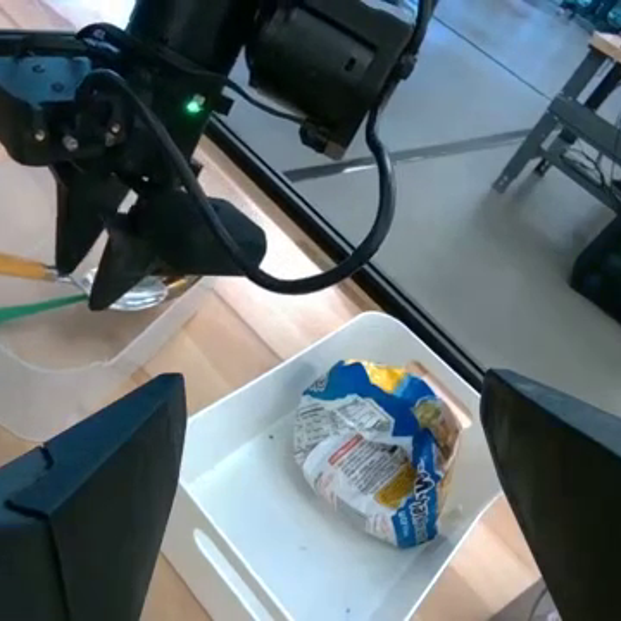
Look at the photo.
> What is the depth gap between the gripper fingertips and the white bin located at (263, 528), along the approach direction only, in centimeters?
About 16.9 cm.
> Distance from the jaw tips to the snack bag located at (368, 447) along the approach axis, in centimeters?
About 16.9 cm.
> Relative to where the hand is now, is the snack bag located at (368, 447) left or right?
Right.
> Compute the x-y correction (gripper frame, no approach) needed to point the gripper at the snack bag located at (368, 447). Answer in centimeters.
Right 3.0 cm, then down 12.6 cm.
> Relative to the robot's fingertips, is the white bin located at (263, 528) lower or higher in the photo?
Lower.
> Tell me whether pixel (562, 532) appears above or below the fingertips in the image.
Below.
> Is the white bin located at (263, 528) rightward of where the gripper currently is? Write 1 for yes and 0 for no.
0
